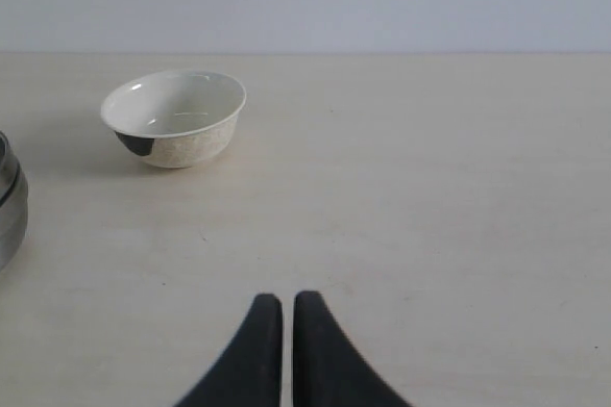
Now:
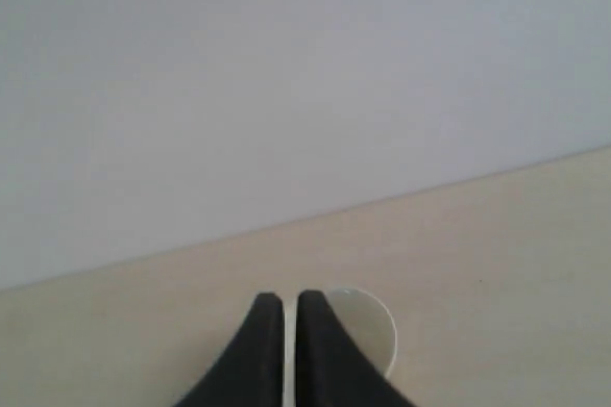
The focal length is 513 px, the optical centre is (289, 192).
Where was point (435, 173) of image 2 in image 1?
[318, 34]
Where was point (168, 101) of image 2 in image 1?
out of view
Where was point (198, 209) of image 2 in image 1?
out of view
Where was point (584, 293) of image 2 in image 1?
[406, 125]
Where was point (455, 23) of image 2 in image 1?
out of view
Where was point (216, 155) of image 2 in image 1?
out of view
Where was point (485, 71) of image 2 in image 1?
out of view
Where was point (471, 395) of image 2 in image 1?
[288, 167]
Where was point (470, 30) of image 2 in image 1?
out of view
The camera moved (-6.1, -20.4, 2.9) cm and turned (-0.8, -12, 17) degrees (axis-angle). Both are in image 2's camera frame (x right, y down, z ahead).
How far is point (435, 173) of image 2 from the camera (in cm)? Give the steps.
Match in image 1: (318, 34)
Lens distortion: small
With the camera's turn undone = (318, 34) rotated by (0.8, 12, -17) degrees = (377, 4)
Disparity in y = 4 - 173 = -169 px
Pixels from centre = 4 - 192 = -188 px
Depth = (focal length * move down - pixels from centre * move ahead) / disparity = (513 * (-20.4) - (-188) * 2.9) / (-169) = (-10465.2 - (-545.2)) / (-169) = -9920 / (-169) = 58.7 cm
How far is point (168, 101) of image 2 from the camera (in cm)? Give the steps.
Match in image 1: out of view, so can't triangulate
Estimated depth ~ 54.3 cm
